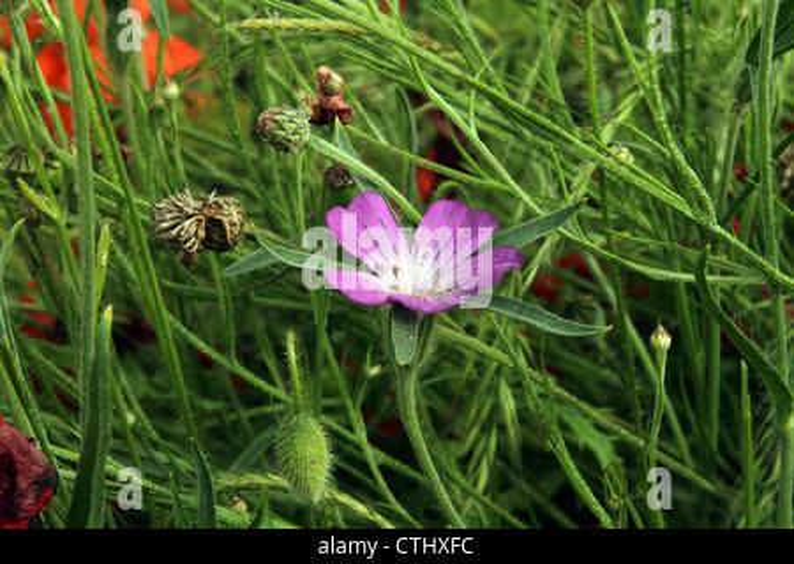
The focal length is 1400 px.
<question>Please give distance of the dried seed head seen at x=198, y=224 from the narrow leaf seen at x=94, y=437.
Options: 198 mm | 60 mm | 133 mm | 89 mm</question>
<answer>60 mm</answer>
<question>How far from the camera would you say the narrow leaf seen at x=94, y=437 is?
Options: 257 mm | 179 mm</question>
<answer>257 mm</answer>
<question>Say the depth of the seed pod seen at x=304, y=457.
Options: 292 mm | 157 mm | 543 mm</question>
<answer>292 mm</answer>
<question>The green stem seen at x=420, y=441 is how far from the camera?
Options: 292 mm | 141 mm | 605 mm | 68 mm</question>
<answer>292 mm</answer>
<question>Tell me the distance from the viewpoint to the corn cockle flower seen at x=419, y=256.
Options: 51 mm | 93 mm | 306 mm | 169 mm</question>
<answer>306 mm</answer>
<question>Depth estimate for the flower petal seen at x=450, y=235, please.
Options: 140 mm | 206 mm | 304 mm</question>
<answer>304 mm</answer>
<question>Is the spot at pixel x=440, y=215 farther from the camera than the spot at pixel x=621, y=214, or is it the other way around?
Options: the spot at pixel x=440, y=215 | the spot at pixel x=621, y=214</question>
<answer>the spot at pixel x=621, y=214</answer>
<question>i need the depth for the dried seed head seen at x=198, y=224
Options: 299 mm | 209 mm</question>
<answer>299 mm</answer>
